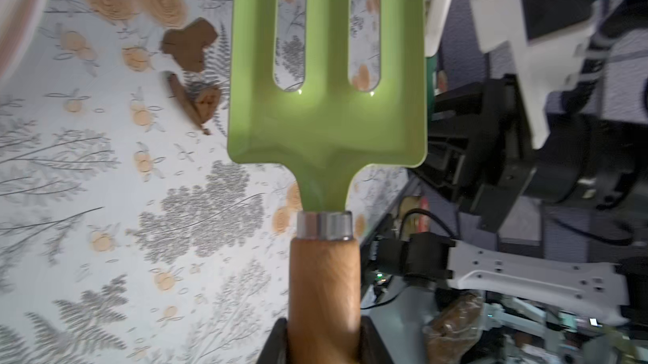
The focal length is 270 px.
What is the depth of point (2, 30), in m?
0.162
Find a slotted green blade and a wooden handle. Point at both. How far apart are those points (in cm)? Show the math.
Slotted green blade: pixel (324, 130), depth ≈ 8.7 cm
Wooden handle: pixel (324, 262), depth ≈ 7.7 cm
Difference across the image ≈ 3.7 cm
Depth difference = 8.7 - 7.7 = 1.0 cm
Total distance = √(difference across the image² + depth difference²) = √(3.7² + 1.0²) = 3.8 cm
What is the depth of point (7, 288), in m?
0.162
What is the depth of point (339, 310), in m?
0.076
